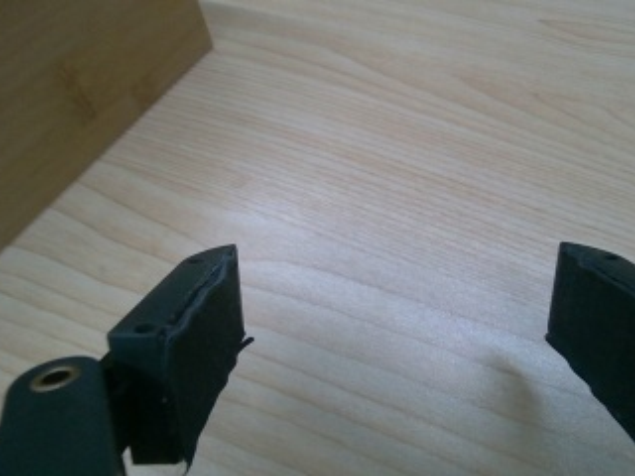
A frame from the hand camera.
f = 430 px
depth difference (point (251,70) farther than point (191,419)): 4.9 inches
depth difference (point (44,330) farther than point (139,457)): 2.6 inches
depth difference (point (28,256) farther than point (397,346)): 1.3 inches
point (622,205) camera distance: 5.3 inches
